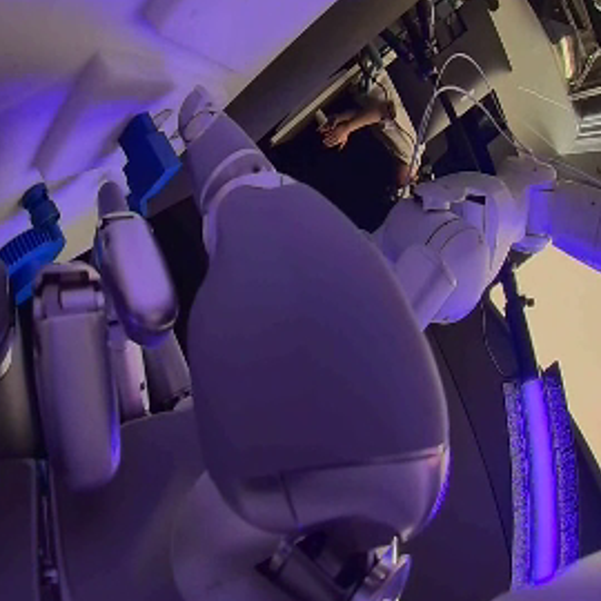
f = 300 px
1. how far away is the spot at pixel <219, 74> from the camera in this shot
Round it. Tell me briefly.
Roughly 6 inches.
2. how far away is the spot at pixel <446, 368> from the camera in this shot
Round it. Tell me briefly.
Roughly 78 inches.
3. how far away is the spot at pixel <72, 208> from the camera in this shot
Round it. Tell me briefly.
Roughly 6 inches.
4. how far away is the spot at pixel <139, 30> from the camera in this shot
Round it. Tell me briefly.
Roughly 3 inches.
